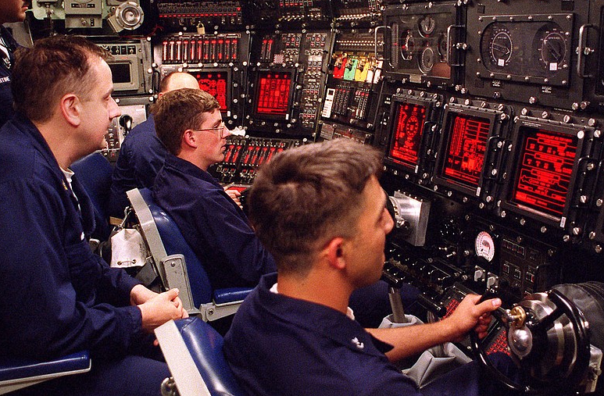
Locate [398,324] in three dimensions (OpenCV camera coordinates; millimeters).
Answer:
(408, 532, 2652)

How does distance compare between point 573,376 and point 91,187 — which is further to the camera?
point 91,187

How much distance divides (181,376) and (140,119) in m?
4.49

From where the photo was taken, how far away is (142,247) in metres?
2.57

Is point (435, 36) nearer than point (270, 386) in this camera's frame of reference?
No

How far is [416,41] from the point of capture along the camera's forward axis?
10.6 ft

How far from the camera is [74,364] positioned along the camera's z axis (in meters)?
1.80

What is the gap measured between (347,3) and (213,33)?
148cm

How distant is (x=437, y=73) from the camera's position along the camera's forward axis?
3.07 metres

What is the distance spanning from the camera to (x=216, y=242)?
2664mm

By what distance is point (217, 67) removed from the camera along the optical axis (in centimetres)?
529

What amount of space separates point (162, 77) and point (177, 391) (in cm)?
446

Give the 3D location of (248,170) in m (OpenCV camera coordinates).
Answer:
(-0.42, -0.22, 5.04)

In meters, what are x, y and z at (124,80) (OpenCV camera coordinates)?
(-1.47, -0.97, 5.36)

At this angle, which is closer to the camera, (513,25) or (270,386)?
(270,386)

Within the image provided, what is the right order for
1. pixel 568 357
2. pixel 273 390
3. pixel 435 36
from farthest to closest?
pixel 435 36 > pixel 568 357 > pixel 273 390

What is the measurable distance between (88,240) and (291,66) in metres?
2.75

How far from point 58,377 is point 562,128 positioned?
187 cm

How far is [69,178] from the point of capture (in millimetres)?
2165

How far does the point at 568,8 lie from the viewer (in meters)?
2.28

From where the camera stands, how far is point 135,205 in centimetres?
259

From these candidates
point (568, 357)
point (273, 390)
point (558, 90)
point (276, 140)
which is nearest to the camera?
point (273, 390)

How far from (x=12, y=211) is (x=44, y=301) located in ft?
0.86
